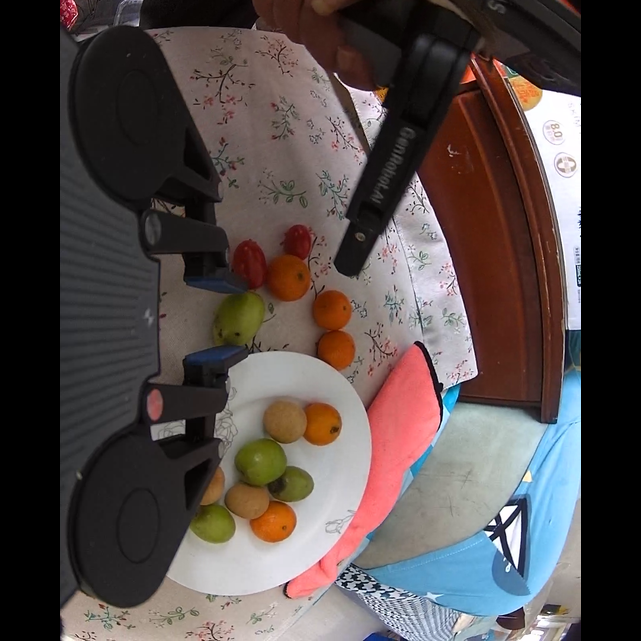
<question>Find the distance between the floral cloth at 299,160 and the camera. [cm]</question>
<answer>~23.1 cm.</answer>
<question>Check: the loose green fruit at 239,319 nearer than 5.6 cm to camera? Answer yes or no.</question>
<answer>No.</answer>
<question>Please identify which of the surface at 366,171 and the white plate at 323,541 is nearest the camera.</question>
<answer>The surface at 366,171.</answer>
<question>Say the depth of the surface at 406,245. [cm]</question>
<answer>~33.3 cm.</answer>
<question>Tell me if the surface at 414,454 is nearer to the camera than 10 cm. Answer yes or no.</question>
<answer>No.</answer>
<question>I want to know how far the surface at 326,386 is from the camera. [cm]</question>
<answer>~22.2 cm.</answer>
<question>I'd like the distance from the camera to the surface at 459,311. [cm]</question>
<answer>~35.6 cm.</answer>
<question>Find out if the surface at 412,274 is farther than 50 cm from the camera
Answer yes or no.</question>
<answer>No.</answer>
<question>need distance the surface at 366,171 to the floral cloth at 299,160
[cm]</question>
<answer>~15.2 cm.</answer>
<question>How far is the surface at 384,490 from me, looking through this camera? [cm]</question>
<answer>~25.6 cm.</answer>
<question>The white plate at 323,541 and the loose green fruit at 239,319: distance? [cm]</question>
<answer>~22.1 cm.</answer>
